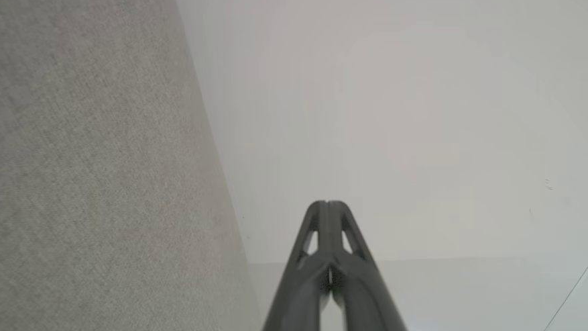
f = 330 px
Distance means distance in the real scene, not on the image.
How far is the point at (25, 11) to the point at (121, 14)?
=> 3.4 inches
